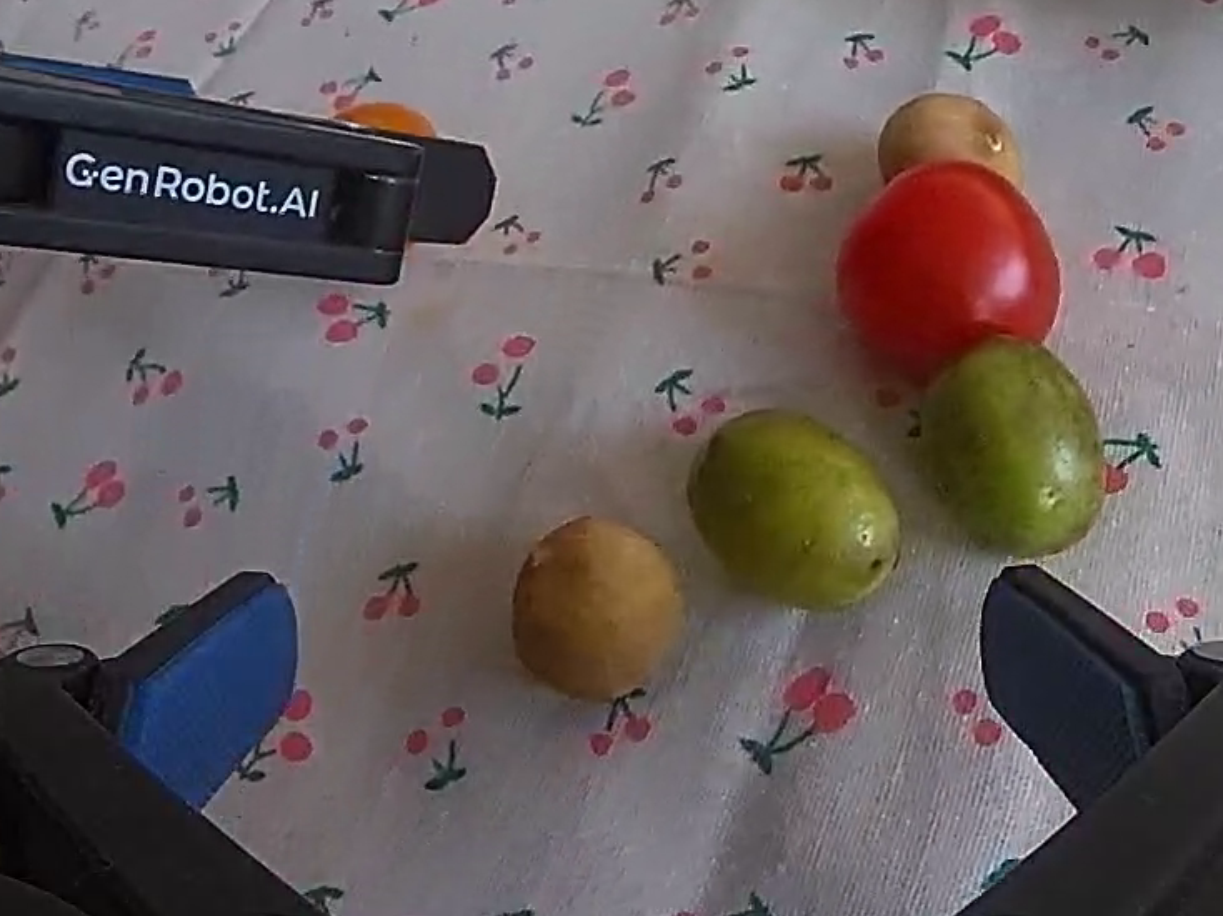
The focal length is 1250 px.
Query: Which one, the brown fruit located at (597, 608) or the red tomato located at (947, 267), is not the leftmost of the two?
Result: the red tomato
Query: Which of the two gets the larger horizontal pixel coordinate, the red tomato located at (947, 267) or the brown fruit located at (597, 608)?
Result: the red tomato
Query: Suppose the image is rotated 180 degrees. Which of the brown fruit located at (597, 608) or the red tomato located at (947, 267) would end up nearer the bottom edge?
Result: the red tomato
